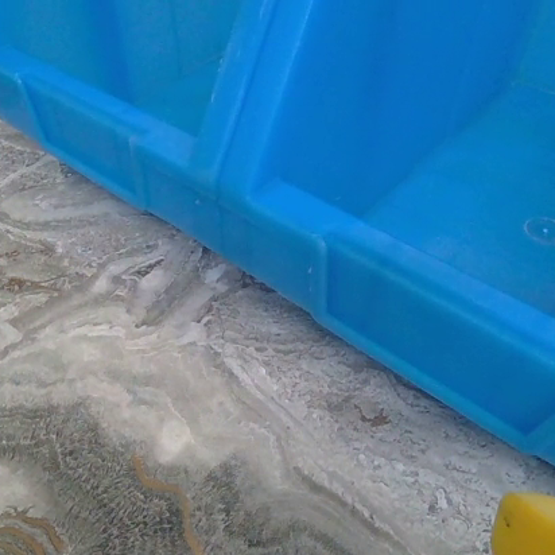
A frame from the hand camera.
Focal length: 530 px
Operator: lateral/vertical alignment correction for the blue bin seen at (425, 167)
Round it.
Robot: 9 centimeters to the right, 3 centimeters up
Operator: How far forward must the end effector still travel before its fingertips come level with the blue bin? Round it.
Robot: 19 centimeters
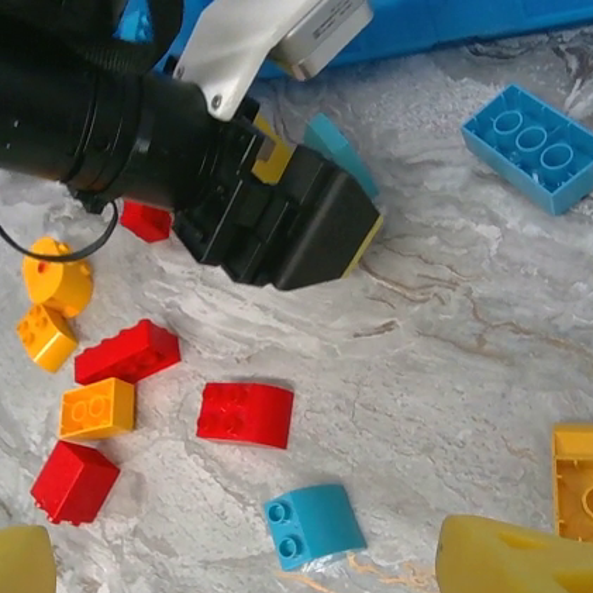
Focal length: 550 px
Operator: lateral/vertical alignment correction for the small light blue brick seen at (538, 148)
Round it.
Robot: 14 centimeters to the right, 4 centimeters up
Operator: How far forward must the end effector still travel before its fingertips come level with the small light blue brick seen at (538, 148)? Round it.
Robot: 20 centimeters
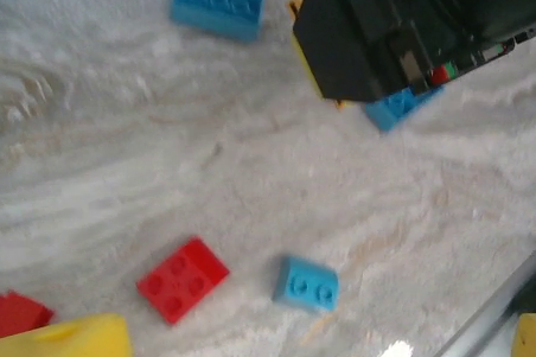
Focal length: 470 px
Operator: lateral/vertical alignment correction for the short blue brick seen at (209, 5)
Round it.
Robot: 8 centimeters to the left, 3 centimeters up
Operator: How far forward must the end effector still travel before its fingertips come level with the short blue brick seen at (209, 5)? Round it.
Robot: 28 centimeters
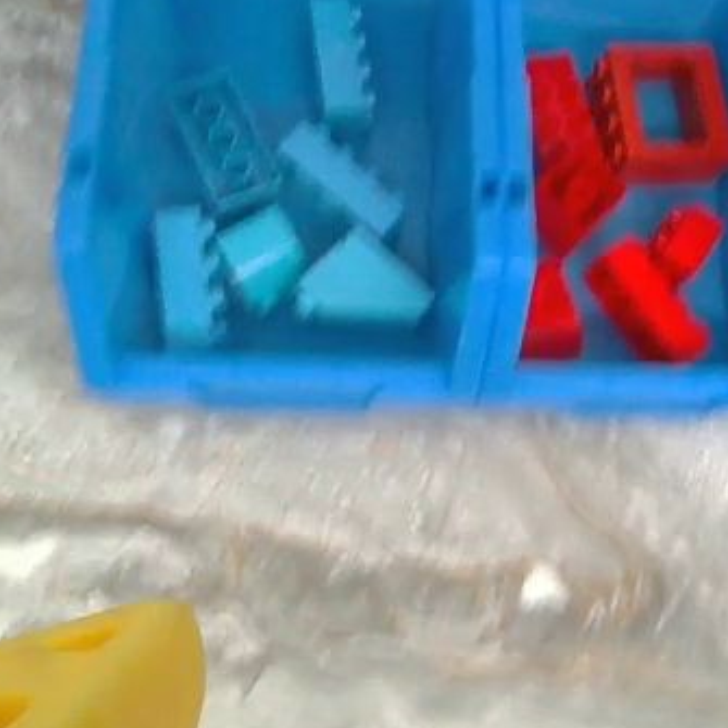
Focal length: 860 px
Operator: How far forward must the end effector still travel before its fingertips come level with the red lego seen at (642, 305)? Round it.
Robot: 29 centimeters
